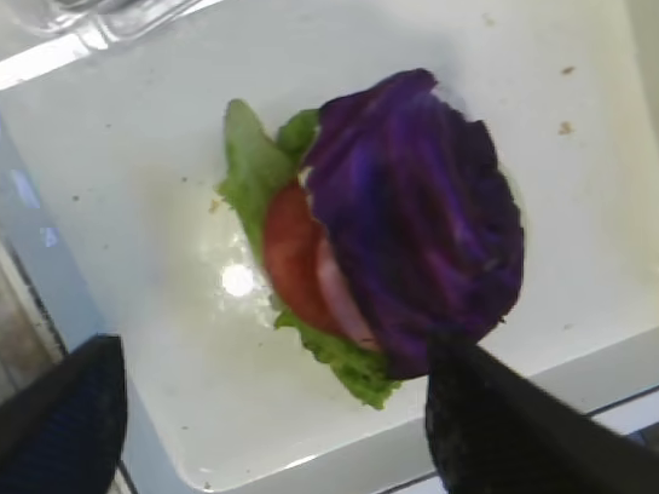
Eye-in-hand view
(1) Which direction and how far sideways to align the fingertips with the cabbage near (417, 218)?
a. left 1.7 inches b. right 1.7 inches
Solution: b
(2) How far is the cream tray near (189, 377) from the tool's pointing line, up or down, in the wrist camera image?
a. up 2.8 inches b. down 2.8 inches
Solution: b
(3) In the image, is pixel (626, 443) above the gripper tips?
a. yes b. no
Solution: b
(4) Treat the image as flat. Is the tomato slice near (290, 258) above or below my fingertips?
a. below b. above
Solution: b
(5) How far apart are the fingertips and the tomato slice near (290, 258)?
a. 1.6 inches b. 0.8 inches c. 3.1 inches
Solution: c
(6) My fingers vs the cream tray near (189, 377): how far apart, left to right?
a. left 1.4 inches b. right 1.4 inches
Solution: a
